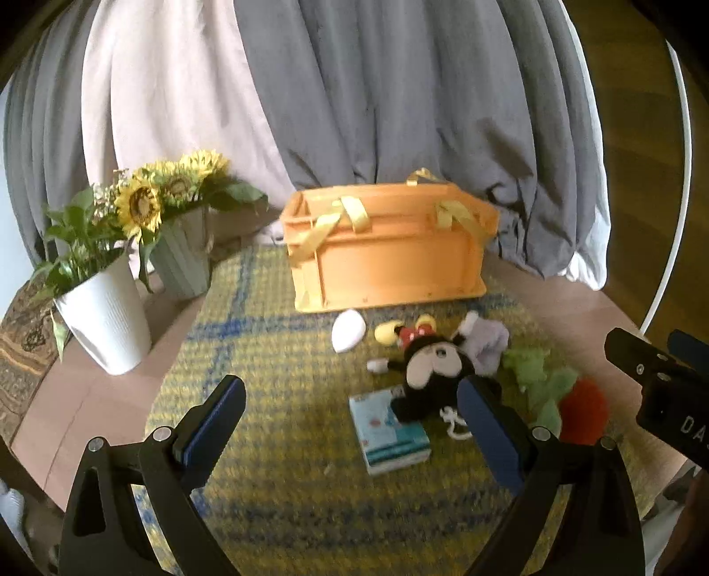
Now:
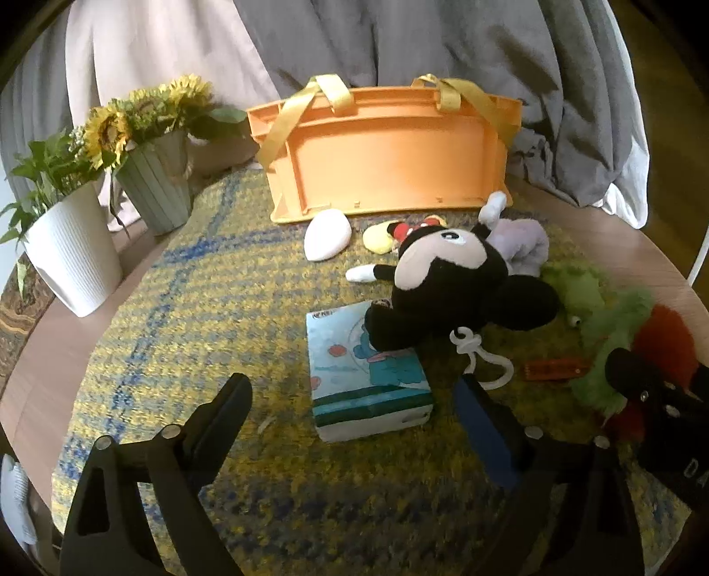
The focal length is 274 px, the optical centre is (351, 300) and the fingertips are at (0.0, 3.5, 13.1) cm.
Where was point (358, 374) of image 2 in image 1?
[389, 435]
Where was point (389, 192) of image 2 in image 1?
[391, 290]
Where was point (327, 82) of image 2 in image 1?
[350, 204]
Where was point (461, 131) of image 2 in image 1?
[450, 241]
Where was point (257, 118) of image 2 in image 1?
[291, 227]
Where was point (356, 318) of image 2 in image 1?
[383, 403]
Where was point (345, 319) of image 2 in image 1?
[376, 403]
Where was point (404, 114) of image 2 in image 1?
[407, 231]
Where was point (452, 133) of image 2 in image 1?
[443, 243]
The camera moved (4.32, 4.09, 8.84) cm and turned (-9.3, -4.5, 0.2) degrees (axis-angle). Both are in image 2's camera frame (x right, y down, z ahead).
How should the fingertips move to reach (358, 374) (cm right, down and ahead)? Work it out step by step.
Match in image 1: (389, 435)
Lens distortion: too large to triangulate
Depth ≈ 11.7 cm
Right of the camera = (x − centre x) × depth ÷ focal length = (358 − 351) × 11.7 ÷ 274 = 0.3 cm
Down from the camera = (y − centre y) × depth ÷ focal length = (374 − 300) × 11.7 ÷ 274 = 3.2 cm
From the fingertips = (right, down, depth) − fingertips = (0.3, 3.2, 11.7) − (0.0, 3.5, 13.1) = (0.3, -0.3, -1.4) cm
Between the fingers? yes
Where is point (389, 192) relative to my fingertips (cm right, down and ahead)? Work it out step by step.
Match in image 1: (391, 290)
Lens distortion: too large to triangulate
Depth ≈ 28.0 cm
Right of the camera ≈ 4.1 cm
Down from the camera ≈ -11.8 cm
From the fingertips = (right, down, depth) − fingertips = (4.1, -11.8, 28.0) − (0.0, 3.5, 13.1) = (4.1, -15.3, 14.9) cm
Between the fingers? no
